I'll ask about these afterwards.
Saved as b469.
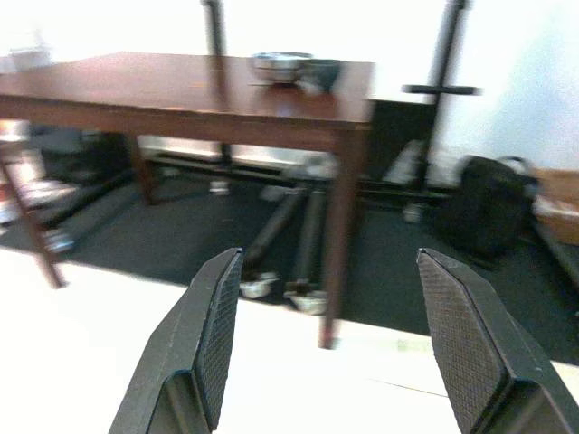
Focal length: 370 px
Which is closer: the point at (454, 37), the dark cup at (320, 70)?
That's the dark cup at (320, 70).

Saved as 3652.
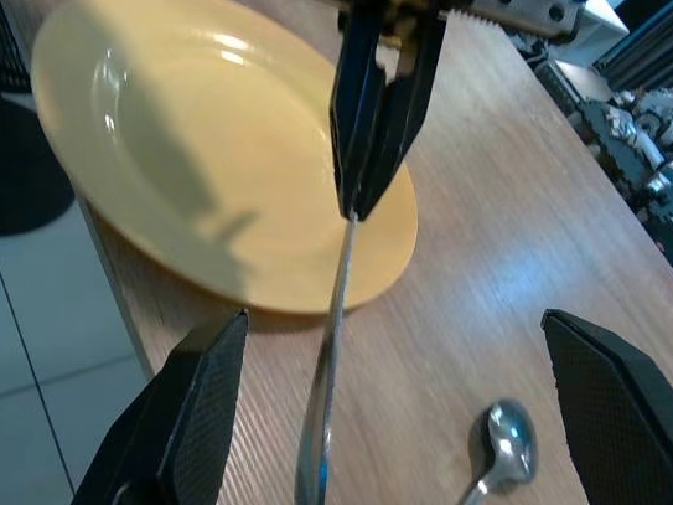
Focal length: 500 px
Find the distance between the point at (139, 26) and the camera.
The camera is 10.4 inches from the point at (139, 26).

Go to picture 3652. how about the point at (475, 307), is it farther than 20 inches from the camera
No

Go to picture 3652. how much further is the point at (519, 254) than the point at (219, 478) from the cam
About 11.6 inches.

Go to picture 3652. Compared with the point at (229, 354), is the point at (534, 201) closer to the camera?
No

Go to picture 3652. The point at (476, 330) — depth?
I'd say 11.8 inches.

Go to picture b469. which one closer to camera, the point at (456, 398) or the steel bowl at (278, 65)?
Going with the point at (456, 398).

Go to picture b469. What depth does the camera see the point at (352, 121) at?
Estimated at 26.0 inches.

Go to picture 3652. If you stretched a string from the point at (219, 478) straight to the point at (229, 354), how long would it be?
Around 0.8 inches, point to point.

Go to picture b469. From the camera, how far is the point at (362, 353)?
Somewhere near 39.4 inches.

